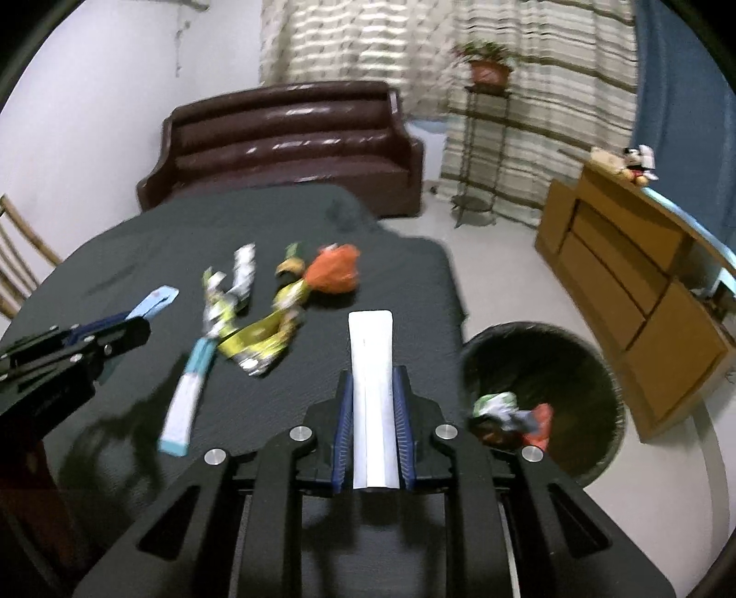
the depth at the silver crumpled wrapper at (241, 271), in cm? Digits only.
24.7
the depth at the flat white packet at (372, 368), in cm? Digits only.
11.9
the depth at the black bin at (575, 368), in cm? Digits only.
31.5
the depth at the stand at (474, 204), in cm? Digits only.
173.0
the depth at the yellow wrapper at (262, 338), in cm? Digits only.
18.8
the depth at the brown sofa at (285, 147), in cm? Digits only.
167.2
